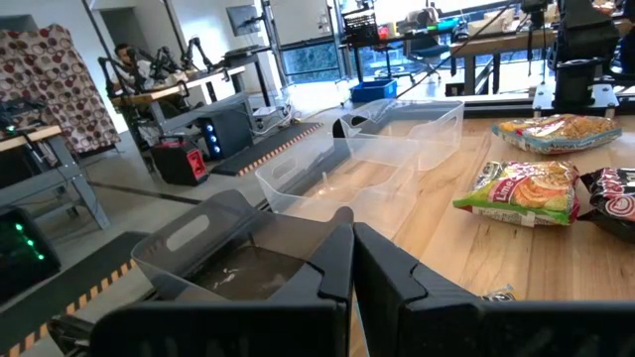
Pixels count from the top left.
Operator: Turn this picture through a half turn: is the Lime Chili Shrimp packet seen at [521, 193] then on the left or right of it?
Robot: left
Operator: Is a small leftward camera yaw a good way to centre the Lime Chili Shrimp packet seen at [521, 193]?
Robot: no
